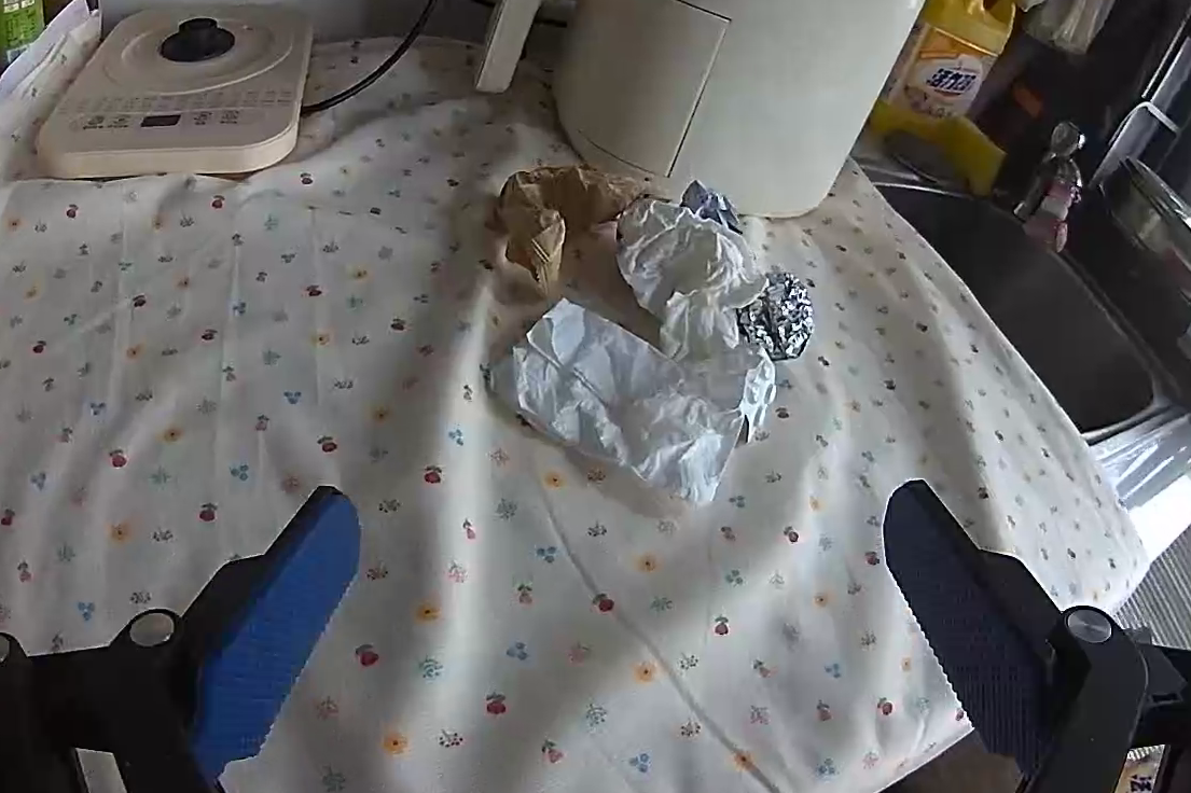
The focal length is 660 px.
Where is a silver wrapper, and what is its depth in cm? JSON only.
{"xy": [783, 318], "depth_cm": 33.1}
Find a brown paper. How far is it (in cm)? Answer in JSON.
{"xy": [538, 200], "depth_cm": 35.2}
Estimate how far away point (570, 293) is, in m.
0.34
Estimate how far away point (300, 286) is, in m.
0.29
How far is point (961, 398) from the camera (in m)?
0.35
